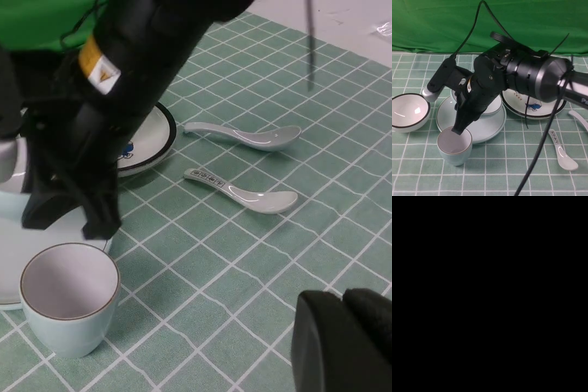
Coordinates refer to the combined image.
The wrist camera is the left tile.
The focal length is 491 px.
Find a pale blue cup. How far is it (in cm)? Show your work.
Position in the image: (68, 283)
Opposite edges: (60, 356), (75, 242)
Size in the image = √((75 - 60)² + (356 - 242)²) = 115 px
Actual size ≈ 8.7 cm
Distance from the camera = focal length · actual size / size in the image = 491 · 8.7 / 115 = 37.1 cm
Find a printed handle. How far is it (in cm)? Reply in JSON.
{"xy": [242, 194], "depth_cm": 54.2}
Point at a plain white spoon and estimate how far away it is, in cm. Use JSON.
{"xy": [247, 137], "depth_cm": 62.0}
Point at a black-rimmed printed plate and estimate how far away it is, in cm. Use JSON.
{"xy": [148, 141], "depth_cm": 60.2}
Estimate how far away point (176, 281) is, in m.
0.457
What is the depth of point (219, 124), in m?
0.656
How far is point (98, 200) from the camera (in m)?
0.329
